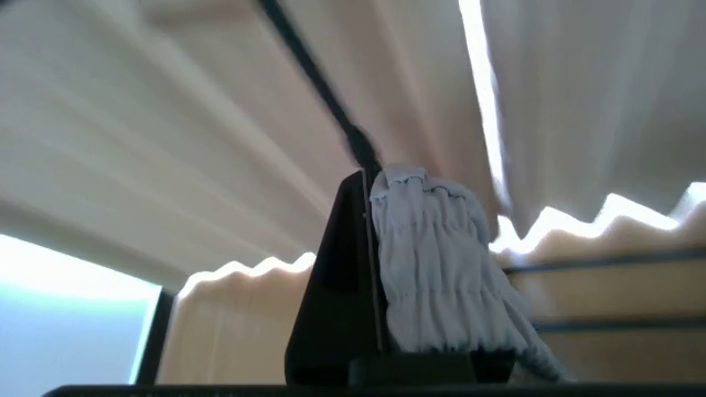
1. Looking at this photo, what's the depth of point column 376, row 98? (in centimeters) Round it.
63 centimeters
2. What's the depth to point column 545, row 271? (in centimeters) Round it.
101 centimeters
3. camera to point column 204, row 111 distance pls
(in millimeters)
672 millimeters
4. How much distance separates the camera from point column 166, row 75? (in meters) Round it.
0.60 meters
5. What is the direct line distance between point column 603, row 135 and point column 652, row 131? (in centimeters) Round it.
12 centimeters
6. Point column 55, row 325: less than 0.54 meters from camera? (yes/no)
no
